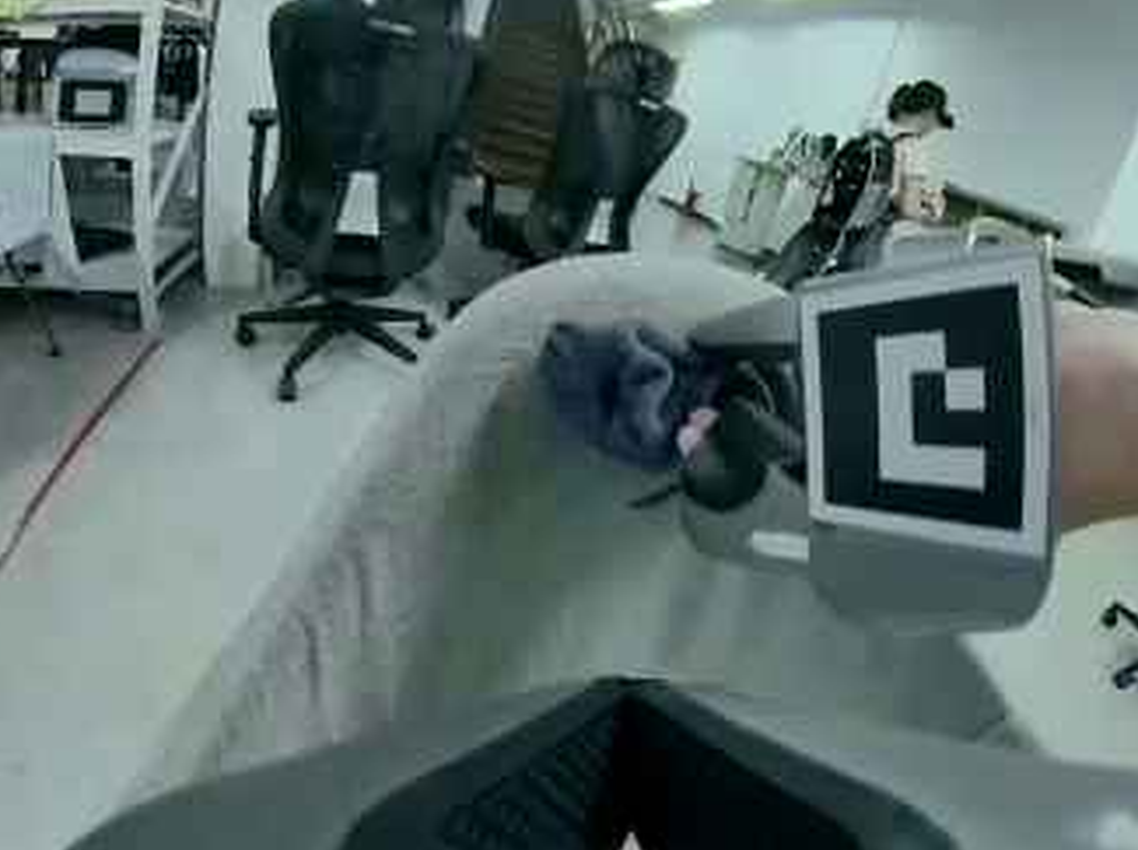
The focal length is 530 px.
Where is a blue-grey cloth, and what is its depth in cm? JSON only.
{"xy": [625, 386], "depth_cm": 21.6}
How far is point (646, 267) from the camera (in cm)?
25.1
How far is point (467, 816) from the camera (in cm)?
6.0
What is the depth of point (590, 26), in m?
4.760
